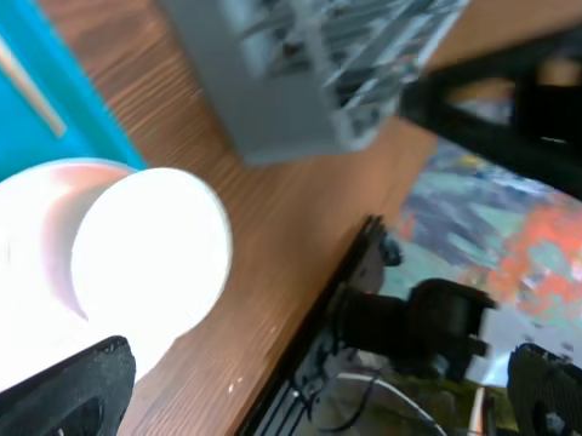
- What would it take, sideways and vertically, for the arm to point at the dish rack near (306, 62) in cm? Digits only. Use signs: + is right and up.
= [-1.0, 5.2]
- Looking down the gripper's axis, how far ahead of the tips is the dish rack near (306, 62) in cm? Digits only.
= 19.6
